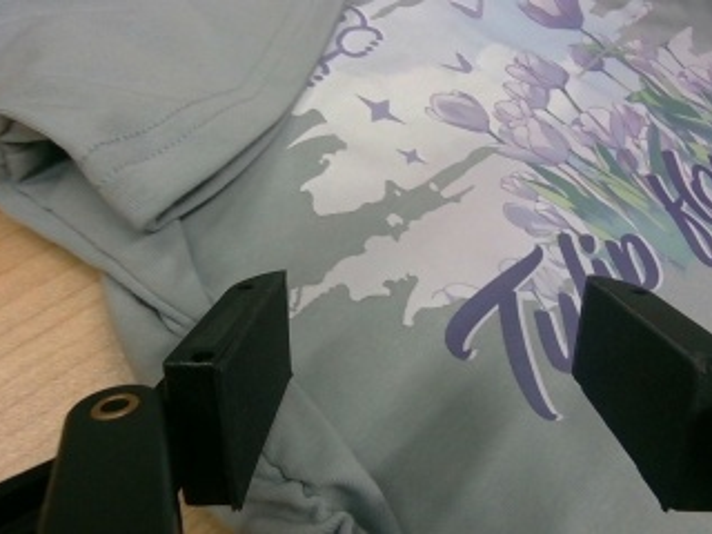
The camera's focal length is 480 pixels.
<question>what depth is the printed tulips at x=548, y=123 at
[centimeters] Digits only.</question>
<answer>17.4</answer>
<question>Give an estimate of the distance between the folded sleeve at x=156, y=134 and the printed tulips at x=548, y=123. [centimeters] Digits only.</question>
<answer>13.2</answer>
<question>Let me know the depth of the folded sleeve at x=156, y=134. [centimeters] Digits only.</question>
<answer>12.9</answer>
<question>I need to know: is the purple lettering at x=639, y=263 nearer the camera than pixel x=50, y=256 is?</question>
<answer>No</answer>
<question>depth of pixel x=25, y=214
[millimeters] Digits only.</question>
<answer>124</answer>
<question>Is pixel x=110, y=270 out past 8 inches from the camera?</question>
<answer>No</answer>
